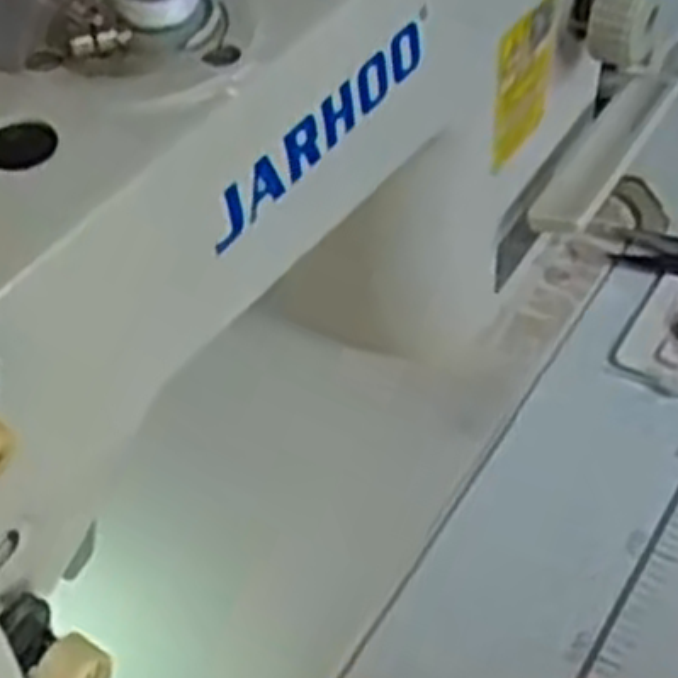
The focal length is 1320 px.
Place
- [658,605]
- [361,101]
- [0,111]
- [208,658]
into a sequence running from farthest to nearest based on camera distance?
[208,658] → [658,605] → [361,101] → [0,111]

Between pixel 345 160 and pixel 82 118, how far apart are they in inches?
3.71

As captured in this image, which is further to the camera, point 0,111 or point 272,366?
point 272,366

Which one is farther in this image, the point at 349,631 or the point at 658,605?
the point at 349,631

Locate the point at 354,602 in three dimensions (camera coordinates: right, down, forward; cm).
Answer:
(0.5, 11.0, 57.1)

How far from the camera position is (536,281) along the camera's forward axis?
604 millimetres

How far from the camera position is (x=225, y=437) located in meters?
0.553

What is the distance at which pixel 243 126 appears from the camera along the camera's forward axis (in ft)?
1.196

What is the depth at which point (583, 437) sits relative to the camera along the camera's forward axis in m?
0.556

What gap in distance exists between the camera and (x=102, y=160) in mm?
336

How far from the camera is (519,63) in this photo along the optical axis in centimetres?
49.9

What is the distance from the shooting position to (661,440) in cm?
55.0

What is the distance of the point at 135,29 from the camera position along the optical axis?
35.7cm

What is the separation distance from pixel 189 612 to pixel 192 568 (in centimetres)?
1.8

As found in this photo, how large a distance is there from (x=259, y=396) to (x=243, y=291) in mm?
162

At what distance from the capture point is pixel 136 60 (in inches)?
14.06

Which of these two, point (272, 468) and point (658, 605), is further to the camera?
point (272, 468)

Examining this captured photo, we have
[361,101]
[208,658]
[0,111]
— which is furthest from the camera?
[208,658]

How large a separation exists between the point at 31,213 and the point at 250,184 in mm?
72

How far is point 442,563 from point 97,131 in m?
0.235

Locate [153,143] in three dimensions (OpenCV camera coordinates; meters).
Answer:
(-0.048, -0.051, 0.339)

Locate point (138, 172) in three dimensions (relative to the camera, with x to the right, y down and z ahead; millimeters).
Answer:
(-51, -43, 334)

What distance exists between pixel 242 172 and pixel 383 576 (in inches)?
10.01
